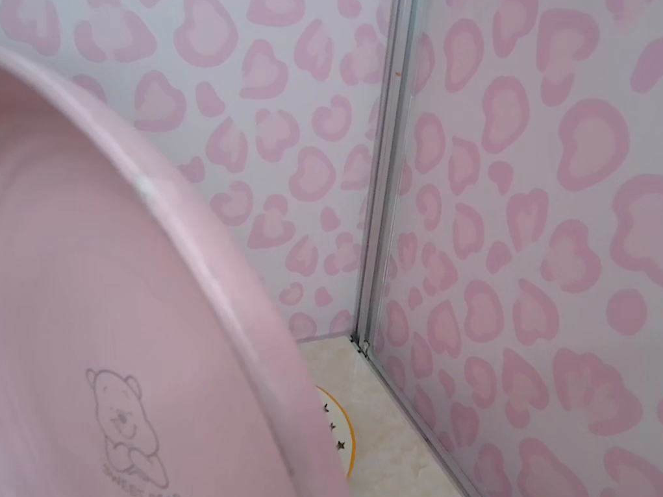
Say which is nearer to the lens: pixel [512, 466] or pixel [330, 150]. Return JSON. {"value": "pixel [512, 466]"}
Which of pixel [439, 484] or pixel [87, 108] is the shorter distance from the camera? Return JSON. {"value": "pixel [87, 108]"}
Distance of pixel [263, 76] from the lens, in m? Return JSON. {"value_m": 0.568}
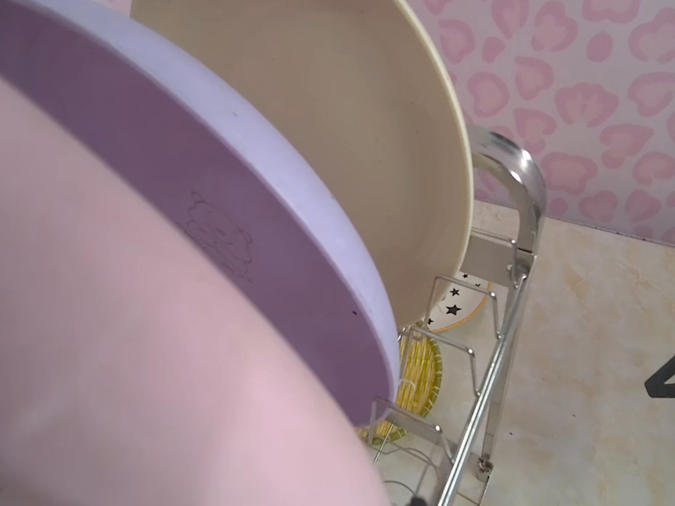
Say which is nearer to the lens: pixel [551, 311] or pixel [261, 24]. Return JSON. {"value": "pixel [261, 24]"}
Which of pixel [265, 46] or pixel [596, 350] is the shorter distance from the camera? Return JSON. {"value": "pixel [265, 46]"}
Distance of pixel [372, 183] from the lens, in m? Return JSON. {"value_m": 0.210}
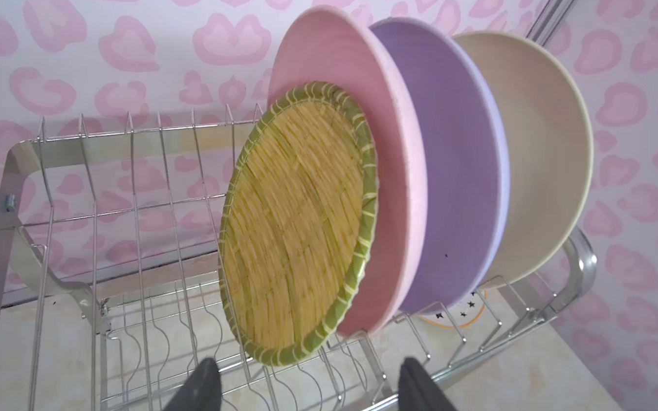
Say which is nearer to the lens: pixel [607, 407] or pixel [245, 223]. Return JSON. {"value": "pixel [245, 223]"}
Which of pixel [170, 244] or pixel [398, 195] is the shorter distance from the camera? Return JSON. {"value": "pixel [398, 195]"}
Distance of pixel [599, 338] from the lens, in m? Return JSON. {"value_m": 0.718}
